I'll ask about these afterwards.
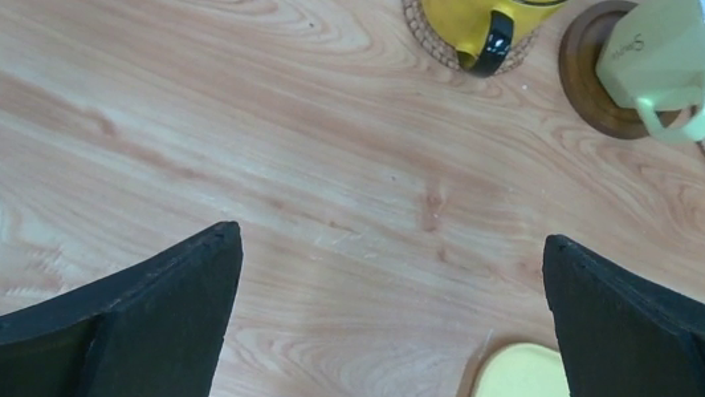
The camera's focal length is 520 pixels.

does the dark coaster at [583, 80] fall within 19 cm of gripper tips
No
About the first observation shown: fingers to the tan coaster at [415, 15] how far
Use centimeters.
25.5
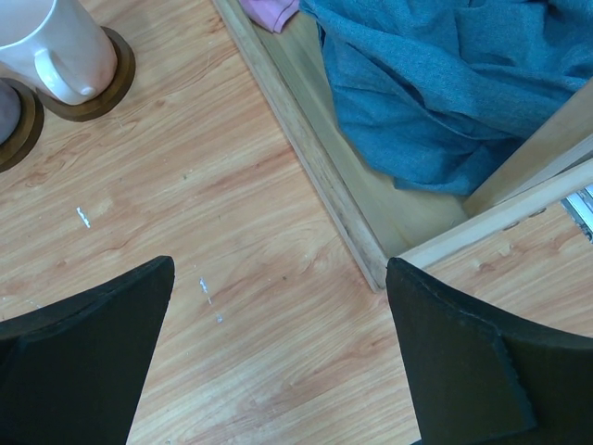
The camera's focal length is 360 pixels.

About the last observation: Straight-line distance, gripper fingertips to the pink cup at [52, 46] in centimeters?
29.4
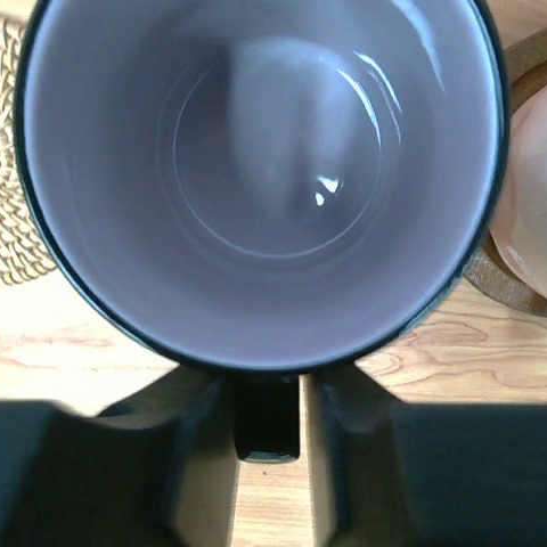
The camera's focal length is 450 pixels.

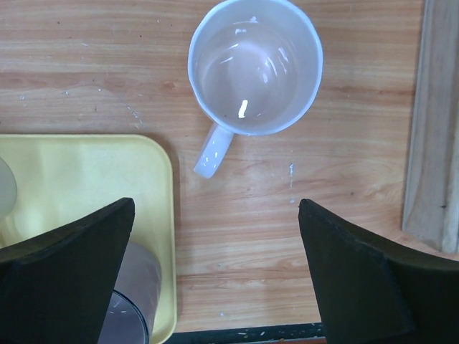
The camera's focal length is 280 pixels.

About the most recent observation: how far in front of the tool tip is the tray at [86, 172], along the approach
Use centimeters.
8.7
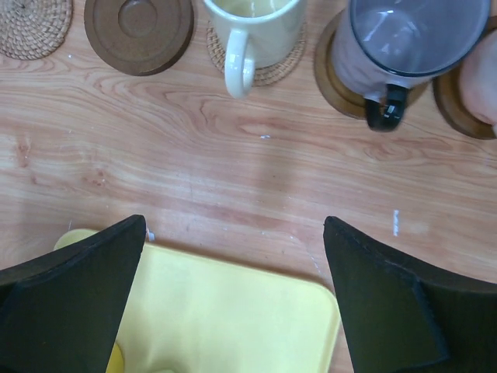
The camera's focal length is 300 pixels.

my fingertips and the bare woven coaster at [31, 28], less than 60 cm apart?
Yes
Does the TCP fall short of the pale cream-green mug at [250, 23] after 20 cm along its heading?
No
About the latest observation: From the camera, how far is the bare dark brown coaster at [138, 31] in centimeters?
29.9
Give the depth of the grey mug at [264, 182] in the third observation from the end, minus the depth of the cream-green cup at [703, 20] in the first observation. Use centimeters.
-15.5
